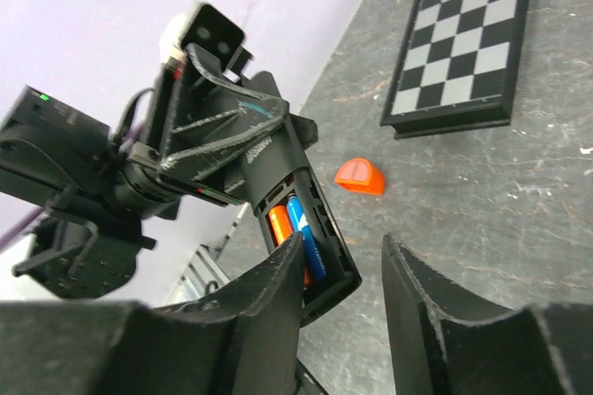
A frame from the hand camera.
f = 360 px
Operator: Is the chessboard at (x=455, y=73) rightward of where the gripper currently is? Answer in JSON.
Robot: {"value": true}
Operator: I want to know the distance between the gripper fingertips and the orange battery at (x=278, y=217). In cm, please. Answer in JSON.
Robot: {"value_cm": 3.4}
